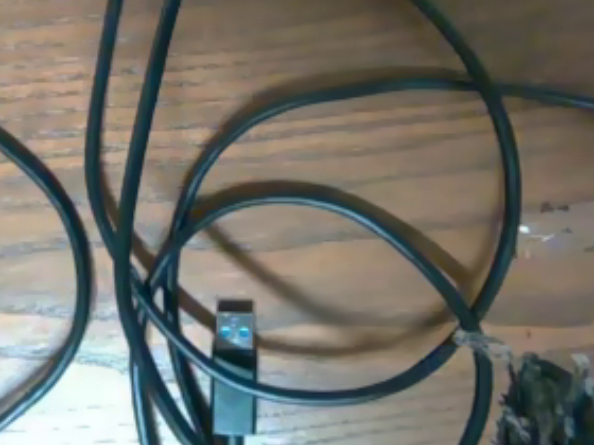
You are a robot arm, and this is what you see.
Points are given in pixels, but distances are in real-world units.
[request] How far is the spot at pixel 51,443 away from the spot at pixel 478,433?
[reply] about 14.0 centimetres
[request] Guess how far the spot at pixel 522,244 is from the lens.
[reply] about 24.3 centimetres
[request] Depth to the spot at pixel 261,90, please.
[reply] about 22.8 centimetres
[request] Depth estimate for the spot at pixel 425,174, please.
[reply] about 23.7 centimetres
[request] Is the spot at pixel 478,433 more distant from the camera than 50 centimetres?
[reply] nope
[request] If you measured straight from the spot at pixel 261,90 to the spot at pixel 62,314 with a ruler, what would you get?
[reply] about 10.1 centimetres
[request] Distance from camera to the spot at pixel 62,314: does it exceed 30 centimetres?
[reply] nope
